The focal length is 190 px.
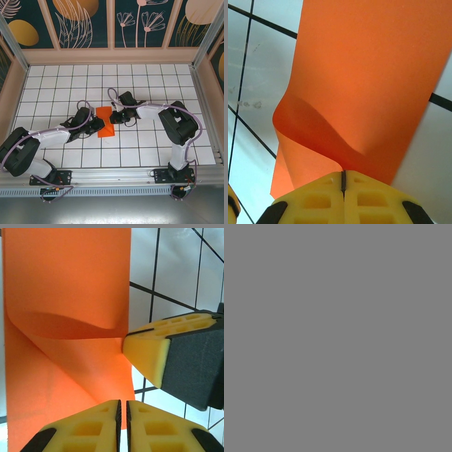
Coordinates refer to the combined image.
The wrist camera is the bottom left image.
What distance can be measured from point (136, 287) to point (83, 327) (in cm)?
6.8

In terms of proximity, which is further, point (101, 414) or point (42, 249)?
point (42, 249)

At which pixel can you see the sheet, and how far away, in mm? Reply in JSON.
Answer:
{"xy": [66, 274], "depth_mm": 124}

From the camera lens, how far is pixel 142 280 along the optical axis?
17.4cm

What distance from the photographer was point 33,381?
114 millimetres

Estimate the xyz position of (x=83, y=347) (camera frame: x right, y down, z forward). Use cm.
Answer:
(-2.0, 0.5, 13.1)

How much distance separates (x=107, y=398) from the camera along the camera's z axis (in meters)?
0.149

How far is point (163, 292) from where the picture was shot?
0.198m

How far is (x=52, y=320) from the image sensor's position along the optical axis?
0.390ft

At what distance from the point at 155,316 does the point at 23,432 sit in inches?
5.94

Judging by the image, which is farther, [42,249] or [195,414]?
[195,414]

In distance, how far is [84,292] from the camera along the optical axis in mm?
134

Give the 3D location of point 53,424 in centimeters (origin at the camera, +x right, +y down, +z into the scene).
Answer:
(-2.2, 3.1, 6.9)

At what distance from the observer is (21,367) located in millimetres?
109

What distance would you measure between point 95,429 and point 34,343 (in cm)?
6.6

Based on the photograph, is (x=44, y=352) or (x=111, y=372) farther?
(x=111, y=372)

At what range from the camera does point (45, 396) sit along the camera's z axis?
12.0cm
